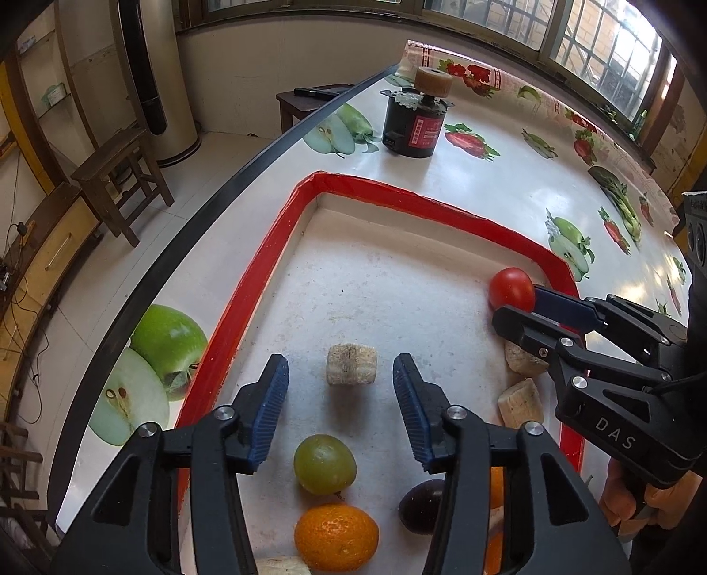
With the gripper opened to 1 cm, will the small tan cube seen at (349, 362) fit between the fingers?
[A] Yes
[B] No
[B]
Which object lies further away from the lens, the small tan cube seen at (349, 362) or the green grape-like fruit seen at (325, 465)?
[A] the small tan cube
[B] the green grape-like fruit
[A]
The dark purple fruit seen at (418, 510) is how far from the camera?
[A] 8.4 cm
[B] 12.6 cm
[A]
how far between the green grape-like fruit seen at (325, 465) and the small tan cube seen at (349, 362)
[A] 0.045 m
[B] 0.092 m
[A]
